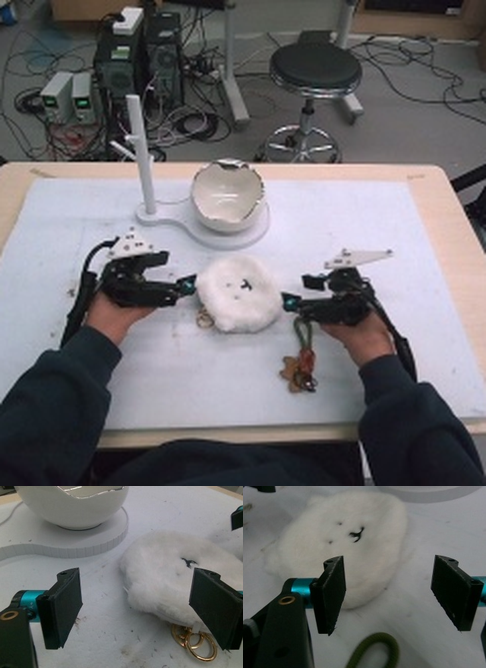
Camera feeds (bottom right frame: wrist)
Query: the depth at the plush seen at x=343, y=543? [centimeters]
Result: 16.7 centimeters
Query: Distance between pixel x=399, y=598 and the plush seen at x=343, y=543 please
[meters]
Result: 0.078 meters
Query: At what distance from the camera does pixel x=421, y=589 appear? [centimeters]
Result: 14.1 centimeters
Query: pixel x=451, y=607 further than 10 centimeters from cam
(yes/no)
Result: no
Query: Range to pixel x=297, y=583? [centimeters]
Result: 8.4 centimeters
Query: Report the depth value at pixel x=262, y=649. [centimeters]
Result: 4.9 centimeters
